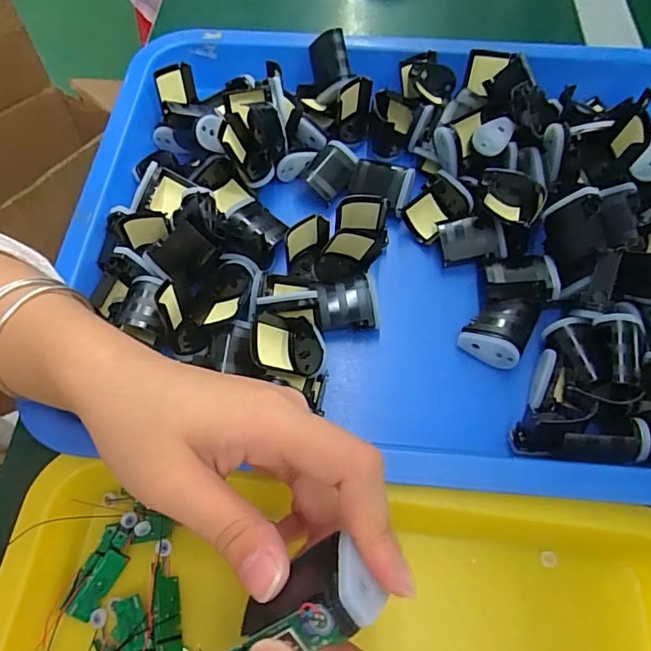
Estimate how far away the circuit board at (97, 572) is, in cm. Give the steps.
Edges: (130, 528), (73, 618)
True span ≈ 5.2 cm
Span in pixels = √((130 - 73)² + (618 - 528)²) = 107 px
Focal length ≈ 500 px
Depth = focal length · true span / span in pixels = 500 · 5.2 / 107 = 24.3 cm
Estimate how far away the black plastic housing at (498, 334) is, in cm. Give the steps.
Edges: (520, 298), (488, 366)
True span ≈ 4.6 cm
Span in pixels = √((520 - 488)² + (366 - 298)²) = 75 px
Depth = focal length · true span / span in pixels = 500 · 4.6 / 75 = 30.7 cm
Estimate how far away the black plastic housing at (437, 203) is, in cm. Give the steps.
Edges: (407, 226), (465, 185)
True span ≈ 4.9 cm
Span in pixels = √((465 - 407)² + (226 - 185)²) = 71 px
Depth = focal length · true span / span in pixels = 500 · 4.9 / 71 = 34.5 cm
